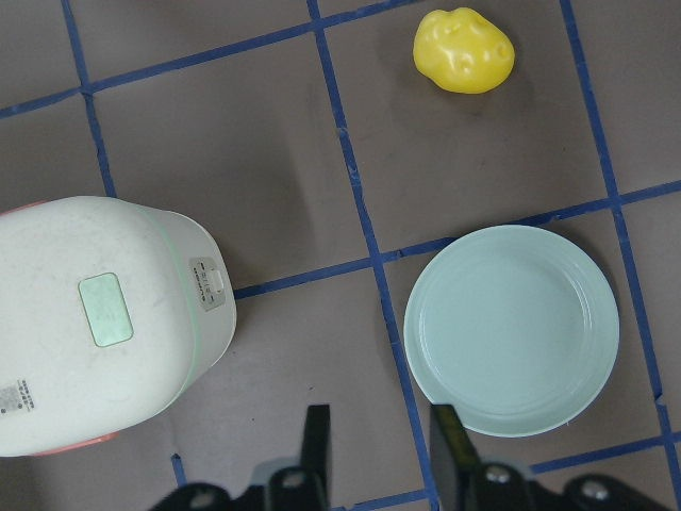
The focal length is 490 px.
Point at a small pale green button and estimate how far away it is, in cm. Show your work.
Position in the image: (100, 292)
Opposite edges: (96, 277), (116, 343)
Span in the image = √((116 - 96)² + (343 - 277)²) = 69 px
True span ≈ 4.4 cm
Distance = focal length × true span / span in the image = 490 × 4.4 / 69 = 31.2 cm
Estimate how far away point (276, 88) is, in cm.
49.7
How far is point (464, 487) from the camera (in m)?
0.12
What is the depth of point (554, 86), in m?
0.48
